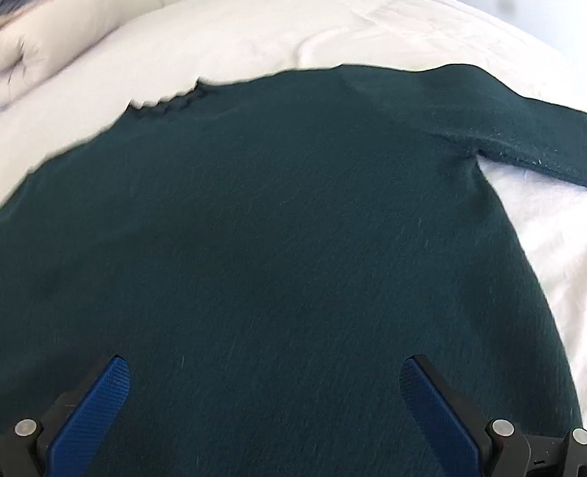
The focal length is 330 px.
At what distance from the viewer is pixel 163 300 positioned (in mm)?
215

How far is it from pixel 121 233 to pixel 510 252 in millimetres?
315

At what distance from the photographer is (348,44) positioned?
485 millimetres

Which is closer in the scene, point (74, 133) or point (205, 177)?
point (205, 177)

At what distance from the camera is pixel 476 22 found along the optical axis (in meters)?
0.507

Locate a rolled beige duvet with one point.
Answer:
(19, 48)

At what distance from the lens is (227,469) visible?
14.1cm

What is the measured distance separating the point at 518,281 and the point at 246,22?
0.844 m

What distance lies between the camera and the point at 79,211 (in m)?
0.305

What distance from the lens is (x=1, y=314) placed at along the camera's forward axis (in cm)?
24.6

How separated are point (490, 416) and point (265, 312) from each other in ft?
0.484

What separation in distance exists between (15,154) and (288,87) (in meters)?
0.613

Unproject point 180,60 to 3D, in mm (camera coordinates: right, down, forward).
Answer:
(-229, -383, 597)

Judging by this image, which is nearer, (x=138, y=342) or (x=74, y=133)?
(x=138, y=342)

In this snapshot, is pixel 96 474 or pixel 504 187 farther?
pixel 504 187

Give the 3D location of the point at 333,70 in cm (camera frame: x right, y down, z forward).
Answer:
(5.3, -21.2, 37.4)

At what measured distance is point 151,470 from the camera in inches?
5.58

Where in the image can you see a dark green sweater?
[264, 261]

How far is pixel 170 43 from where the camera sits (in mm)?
717
